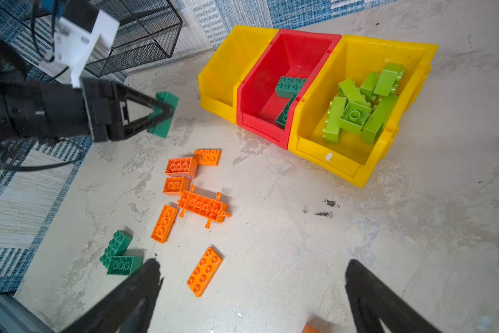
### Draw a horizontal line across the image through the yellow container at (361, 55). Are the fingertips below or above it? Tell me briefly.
The fingertips appear below the yellow container at (361, 55) in the image.

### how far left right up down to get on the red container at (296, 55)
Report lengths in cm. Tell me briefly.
8.9 centimeters right and 10.1 centimeters up.

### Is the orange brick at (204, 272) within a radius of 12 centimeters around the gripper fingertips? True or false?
false

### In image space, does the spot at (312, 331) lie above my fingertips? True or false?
False.

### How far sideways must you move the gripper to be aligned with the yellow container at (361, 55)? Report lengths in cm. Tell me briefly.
From here, 17.0 centimeters right.

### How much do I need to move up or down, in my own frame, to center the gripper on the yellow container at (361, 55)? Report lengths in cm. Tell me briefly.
9.9 centimeters up in the tool frame.

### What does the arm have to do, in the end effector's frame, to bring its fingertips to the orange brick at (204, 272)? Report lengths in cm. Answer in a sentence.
You'd move 7.6 centimeters left, 19.4 centimeters down and 14.2 centimeters forward.

